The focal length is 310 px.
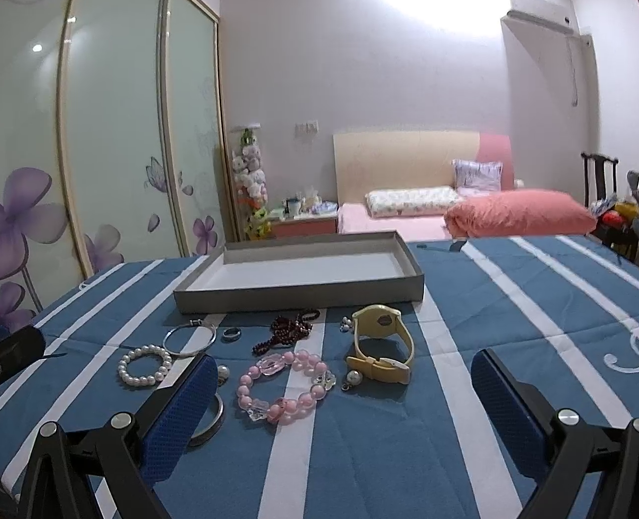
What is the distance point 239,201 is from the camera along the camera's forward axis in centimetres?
229.3

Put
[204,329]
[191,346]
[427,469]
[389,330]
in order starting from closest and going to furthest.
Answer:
[427,469] < [389,330] < [191,346] < [204,329]

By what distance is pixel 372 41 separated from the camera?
77.88 inches

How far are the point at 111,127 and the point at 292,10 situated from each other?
1840 millimetres

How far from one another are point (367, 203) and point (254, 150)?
935 millimetres

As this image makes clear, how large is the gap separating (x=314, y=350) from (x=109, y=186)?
4.225 ft

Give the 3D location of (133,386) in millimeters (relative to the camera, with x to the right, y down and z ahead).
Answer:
(-194, 128, 252)

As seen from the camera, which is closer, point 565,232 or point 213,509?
point 213,509

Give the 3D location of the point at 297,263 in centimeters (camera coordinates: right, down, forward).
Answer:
(-3.9, 0.7, 52.9)

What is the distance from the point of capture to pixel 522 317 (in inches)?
11.33

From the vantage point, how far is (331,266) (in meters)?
0.496

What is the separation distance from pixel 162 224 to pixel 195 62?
1.240m

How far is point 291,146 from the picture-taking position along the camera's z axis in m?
2.321

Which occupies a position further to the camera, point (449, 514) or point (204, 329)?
point (204, 329)

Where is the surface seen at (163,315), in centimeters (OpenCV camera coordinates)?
(-22.4, 7.8, 39.4)

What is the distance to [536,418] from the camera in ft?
0.183

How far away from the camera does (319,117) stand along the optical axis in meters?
2.231

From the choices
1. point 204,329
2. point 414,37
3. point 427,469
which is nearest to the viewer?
point 427,469

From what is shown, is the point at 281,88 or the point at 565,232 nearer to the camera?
the point at 565,232

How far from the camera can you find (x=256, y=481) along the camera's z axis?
0.524 ft

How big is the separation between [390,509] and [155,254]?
1609 millimetres

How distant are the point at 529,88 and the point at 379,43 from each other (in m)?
1.397

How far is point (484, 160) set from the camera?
212.5 cm
